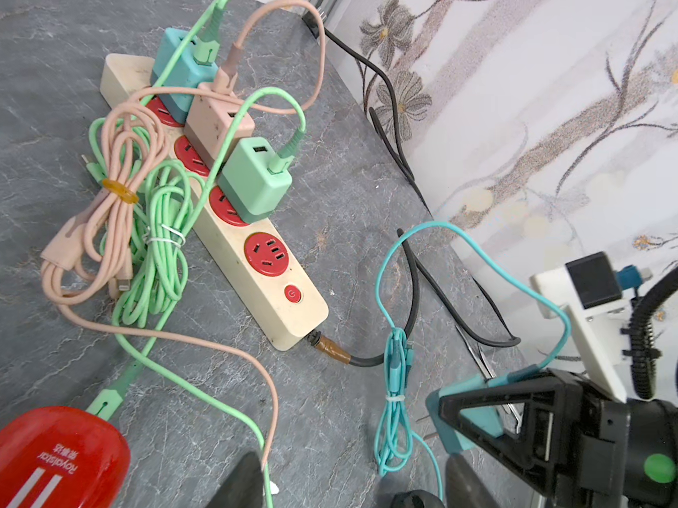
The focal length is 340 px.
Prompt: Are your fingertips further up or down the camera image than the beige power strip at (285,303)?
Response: In the camera image, the fingertips appear further down.

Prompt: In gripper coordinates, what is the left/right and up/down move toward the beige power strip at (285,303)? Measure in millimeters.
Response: Shift 55 millimeters to the left and 42 millimeters down.

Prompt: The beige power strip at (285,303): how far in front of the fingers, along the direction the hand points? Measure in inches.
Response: Roughly 6.3 inches.

